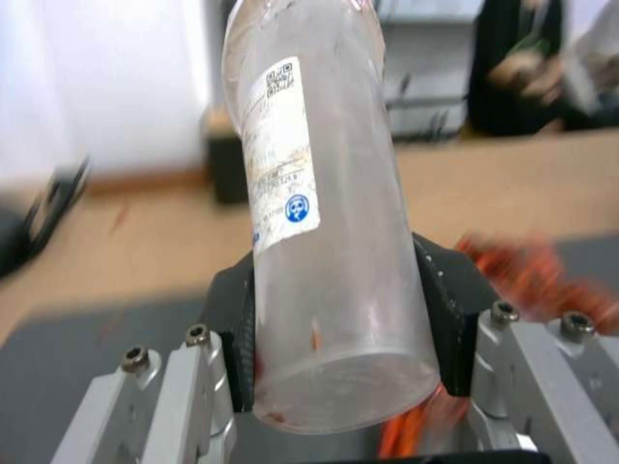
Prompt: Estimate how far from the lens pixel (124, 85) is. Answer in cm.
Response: Close to 37.2 cm.

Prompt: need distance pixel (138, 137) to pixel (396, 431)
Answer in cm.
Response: About 38.8 cm apart.

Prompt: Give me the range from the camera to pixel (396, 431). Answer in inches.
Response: I'd say 7.1 in.

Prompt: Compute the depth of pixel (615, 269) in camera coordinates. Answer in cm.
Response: Roughly 32.9 cm.

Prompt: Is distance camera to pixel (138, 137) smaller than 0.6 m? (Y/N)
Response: Y

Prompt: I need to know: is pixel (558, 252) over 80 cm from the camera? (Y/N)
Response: N

